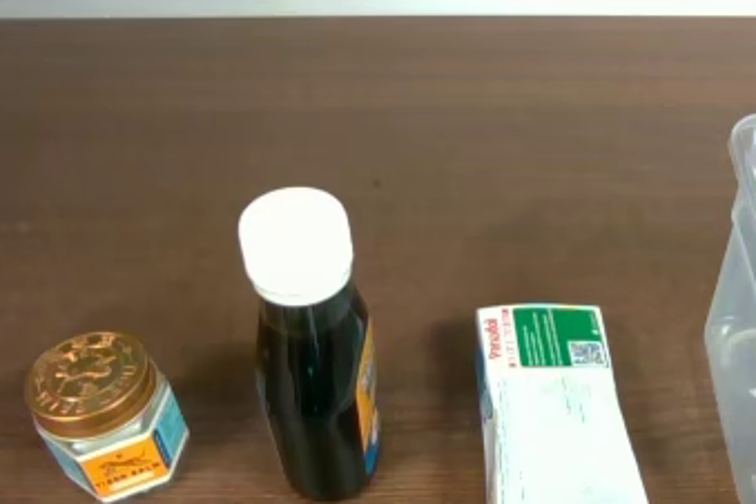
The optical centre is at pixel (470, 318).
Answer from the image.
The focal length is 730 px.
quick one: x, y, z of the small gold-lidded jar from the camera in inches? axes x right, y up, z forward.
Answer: -4.6, -1.0, 9.0
